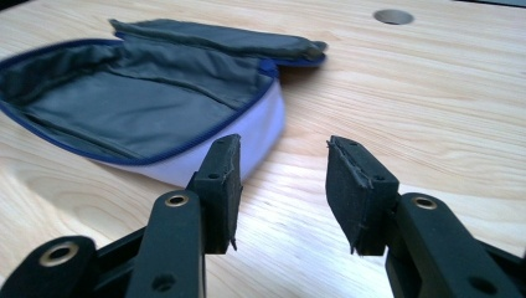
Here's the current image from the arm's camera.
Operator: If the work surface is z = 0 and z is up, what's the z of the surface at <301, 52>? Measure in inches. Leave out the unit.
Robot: 1.7
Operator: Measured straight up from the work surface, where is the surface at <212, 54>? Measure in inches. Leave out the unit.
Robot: 1.3
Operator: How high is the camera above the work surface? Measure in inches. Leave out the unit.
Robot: 5.8
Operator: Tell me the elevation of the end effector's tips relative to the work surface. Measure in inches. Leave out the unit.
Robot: 2.3
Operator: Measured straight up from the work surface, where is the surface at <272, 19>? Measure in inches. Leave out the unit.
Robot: 0.0
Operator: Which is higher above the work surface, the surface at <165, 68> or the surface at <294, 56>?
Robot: surface at <294, 56>
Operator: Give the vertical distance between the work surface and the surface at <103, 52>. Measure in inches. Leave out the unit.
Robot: 1.0
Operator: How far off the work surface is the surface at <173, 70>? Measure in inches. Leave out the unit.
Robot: 0.6
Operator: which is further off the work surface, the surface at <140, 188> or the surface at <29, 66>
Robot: surface at <29, 66>
